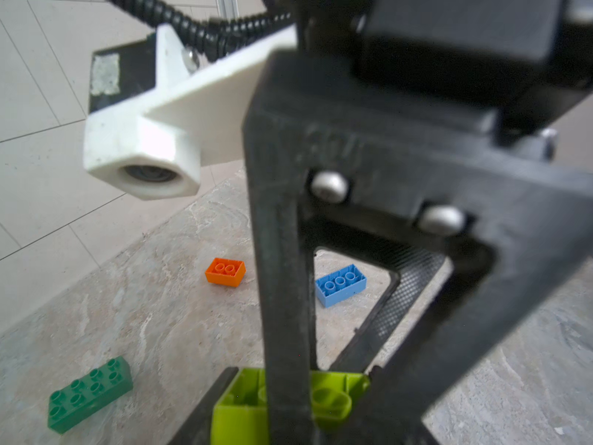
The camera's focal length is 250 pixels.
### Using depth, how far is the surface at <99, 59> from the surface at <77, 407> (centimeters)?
My estimate is 28.8 centimeters.

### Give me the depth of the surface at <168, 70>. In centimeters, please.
Around 9.0 centimeters.

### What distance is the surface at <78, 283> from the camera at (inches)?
Its depth is about 15.3 inches.

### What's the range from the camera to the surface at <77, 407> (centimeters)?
Depth: 23.2 centimeters.

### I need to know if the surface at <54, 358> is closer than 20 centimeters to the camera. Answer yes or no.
no

